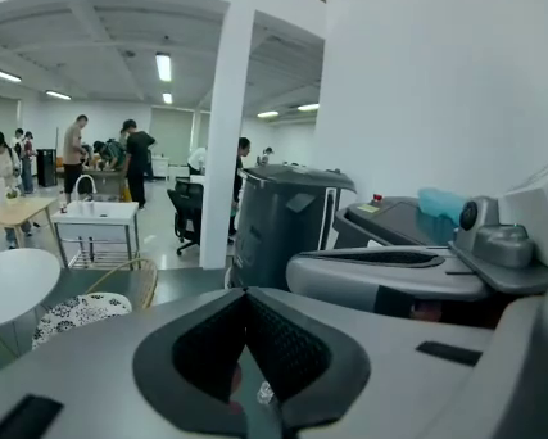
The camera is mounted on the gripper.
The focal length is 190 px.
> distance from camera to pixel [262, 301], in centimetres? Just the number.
9.7
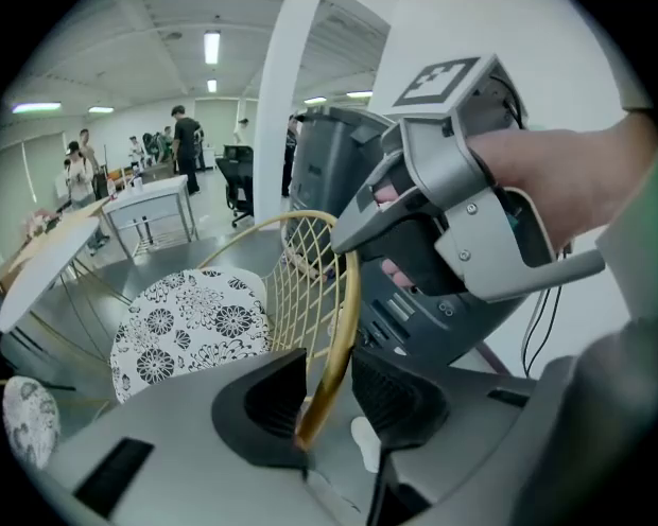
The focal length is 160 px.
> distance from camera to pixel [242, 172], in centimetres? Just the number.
144.4
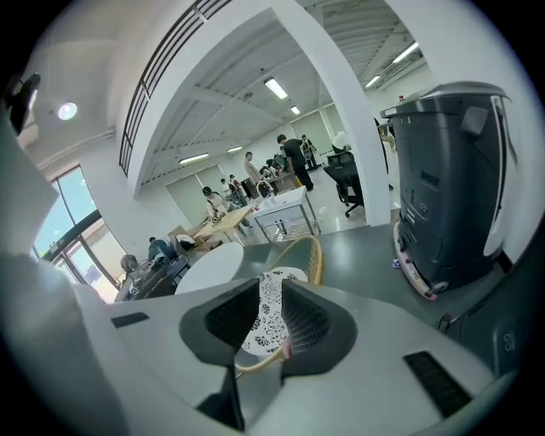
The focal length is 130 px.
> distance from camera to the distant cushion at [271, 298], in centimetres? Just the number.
56.5
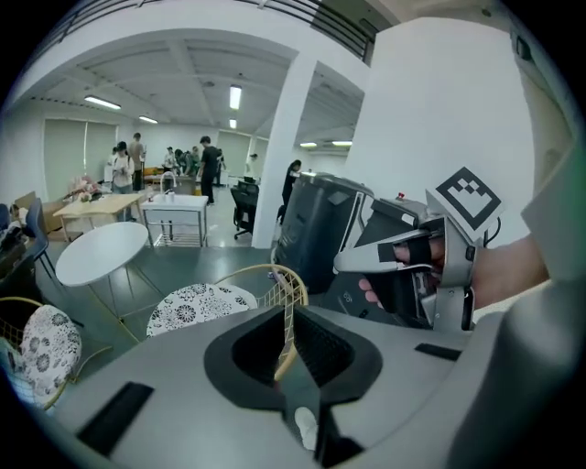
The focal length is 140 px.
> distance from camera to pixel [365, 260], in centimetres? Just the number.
13.3
